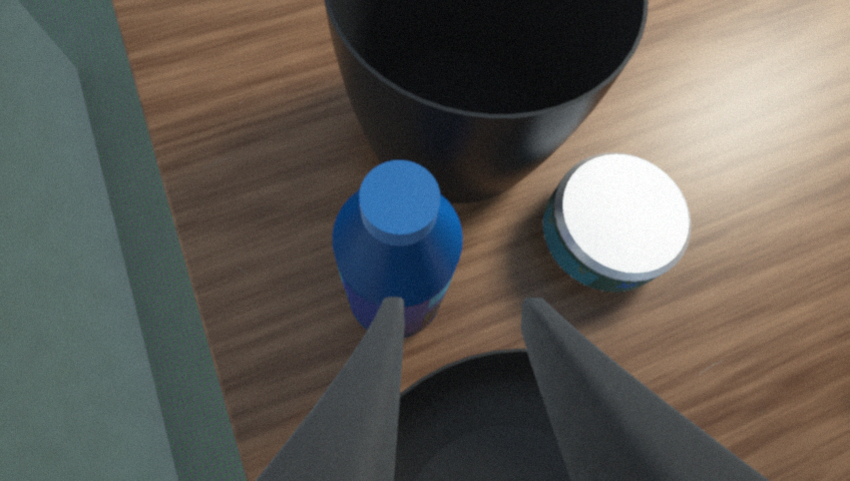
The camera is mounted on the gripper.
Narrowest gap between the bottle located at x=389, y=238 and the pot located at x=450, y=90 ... 2 cm
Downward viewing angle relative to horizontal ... 70 degrees
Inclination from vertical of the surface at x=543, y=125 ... 1 degree
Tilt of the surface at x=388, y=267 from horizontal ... 61 degrees
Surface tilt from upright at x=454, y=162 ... 6 degrees
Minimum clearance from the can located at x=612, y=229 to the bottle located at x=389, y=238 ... 7 cm
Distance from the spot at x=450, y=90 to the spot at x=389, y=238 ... 22 cm
